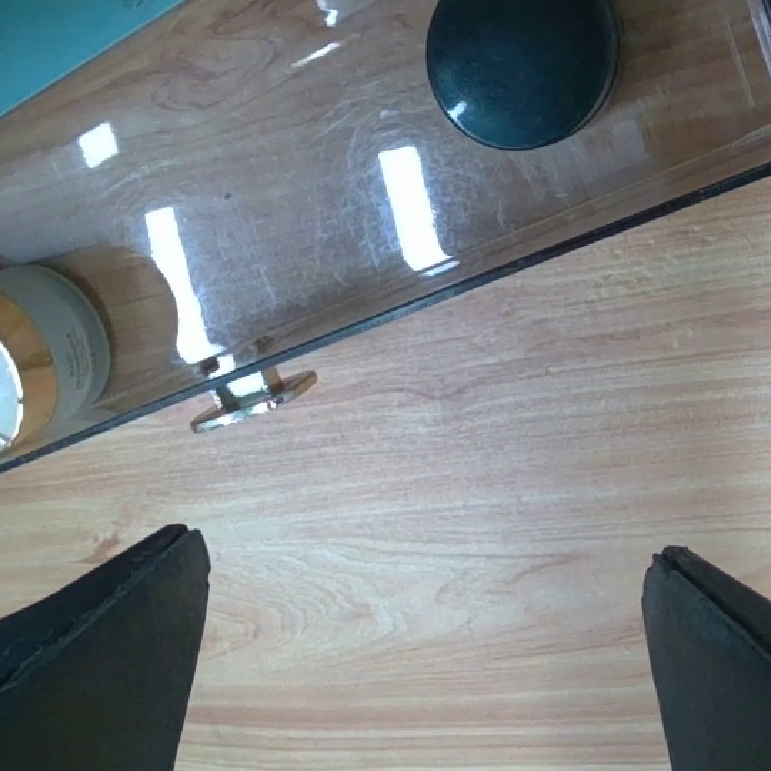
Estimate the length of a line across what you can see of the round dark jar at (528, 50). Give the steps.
True span ≈ 4.6 cm
Edge pixels: (426, 50), (617, 50)
Apparent span = 617 − 426 = 191 px
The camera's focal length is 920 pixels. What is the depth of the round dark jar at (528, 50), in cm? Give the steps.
Depth = focal length × true span ÷ apparent span = 920 × 4.6 ÷ 191 = 22.2 cm
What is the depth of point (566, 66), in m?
0.22
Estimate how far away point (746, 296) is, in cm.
25.8
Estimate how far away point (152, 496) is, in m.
0.35
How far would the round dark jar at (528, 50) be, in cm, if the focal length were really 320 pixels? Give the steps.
Depth = focal length × true span ÷ apparent span = 320 × 4.6 ÷ 191 = 7.7 cm
